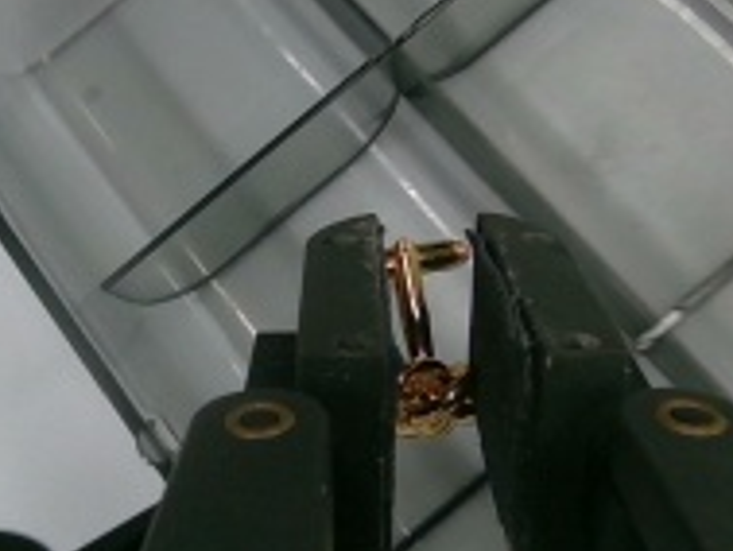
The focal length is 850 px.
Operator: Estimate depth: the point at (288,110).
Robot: 15.7 cm
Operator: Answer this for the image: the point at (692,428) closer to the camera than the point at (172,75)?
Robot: Yes
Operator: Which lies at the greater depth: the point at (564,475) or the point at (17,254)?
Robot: The point at (17,254)
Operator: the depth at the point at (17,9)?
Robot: 15.8 cm
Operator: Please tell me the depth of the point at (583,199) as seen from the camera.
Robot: 14.5 cm
